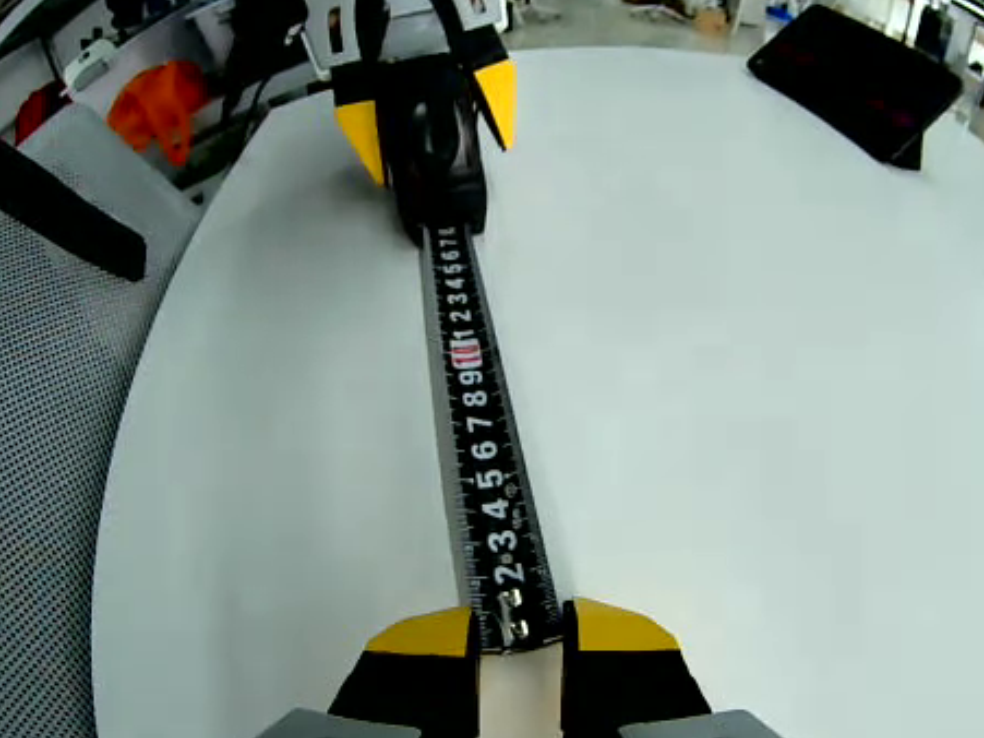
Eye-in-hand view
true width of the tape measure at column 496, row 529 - 2.6 cm
